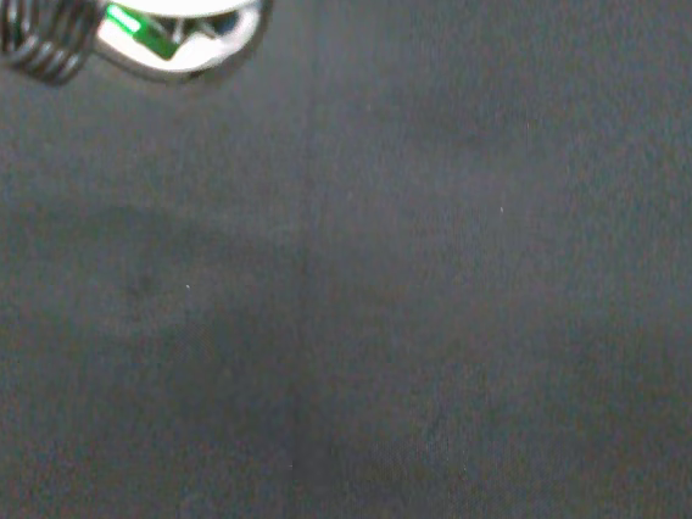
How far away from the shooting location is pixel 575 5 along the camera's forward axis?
0.301 meters

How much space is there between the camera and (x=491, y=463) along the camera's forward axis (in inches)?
8.72

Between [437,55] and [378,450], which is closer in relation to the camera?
[378,450]

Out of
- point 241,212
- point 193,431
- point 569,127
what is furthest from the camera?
point 569,127

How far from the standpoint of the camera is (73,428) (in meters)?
0.211

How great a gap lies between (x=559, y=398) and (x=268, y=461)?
0.092m

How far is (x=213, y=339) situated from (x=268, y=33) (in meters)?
0.121

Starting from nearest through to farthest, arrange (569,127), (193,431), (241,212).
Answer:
1. (193,431)
2. (241,212)
3. (569,127)

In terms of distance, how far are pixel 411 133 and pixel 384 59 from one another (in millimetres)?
34

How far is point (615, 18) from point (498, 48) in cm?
5.3

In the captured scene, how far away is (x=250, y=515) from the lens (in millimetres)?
207

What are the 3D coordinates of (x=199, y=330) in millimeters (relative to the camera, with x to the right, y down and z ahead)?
(-45, 22, 227)

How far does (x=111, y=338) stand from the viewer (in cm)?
22.3

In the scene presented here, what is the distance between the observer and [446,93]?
0.276 meters

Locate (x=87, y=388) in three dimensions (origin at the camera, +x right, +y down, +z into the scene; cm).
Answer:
(-7.5, 3.7, 21.6)

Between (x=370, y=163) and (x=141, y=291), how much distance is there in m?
0.089

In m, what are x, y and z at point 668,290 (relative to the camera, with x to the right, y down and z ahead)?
(0.108, 0.010, 0.253)

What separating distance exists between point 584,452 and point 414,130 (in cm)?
12.1

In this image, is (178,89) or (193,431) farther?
(178,89)

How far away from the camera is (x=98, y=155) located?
0.248 m

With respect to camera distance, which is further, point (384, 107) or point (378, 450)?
point (384, 107)

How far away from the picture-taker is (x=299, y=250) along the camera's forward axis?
0.242 meters

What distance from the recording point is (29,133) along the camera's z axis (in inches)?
9.79
